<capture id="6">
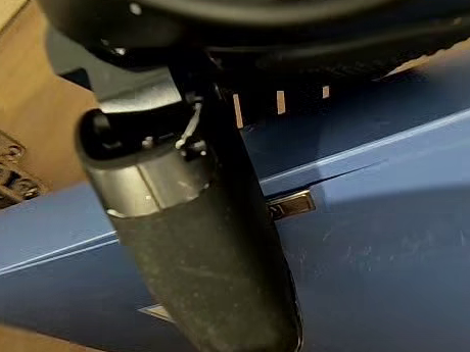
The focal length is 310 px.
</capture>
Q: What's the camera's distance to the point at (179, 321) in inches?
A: 3.0 inches
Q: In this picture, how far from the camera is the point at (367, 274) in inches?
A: 3.8 inches
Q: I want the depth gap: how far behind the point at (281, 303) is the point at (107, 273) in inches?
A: 1.9 inches
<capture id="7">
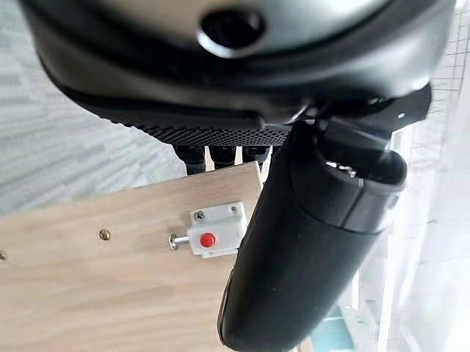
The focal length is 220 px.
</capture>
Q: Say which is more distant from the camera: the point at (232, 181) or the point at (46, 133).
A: the point at (46, 133)
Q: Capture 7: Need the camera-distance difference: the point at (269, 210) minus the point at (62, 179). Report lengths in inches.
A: -33.5 inches
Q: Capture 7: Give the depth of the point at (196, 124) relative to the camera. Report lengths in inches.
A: 2.4 inches
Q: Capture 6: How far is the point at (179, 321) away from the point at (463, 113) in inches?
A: 3.1 inches
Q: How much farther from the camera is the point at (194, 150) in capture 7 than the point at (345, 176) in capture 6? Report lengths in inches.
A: 2.3 inches
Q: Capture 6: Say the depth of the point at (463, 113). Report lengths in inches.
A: 2.3 inches
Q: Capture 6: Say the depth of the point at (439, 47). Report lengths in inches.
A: 2.3 inches
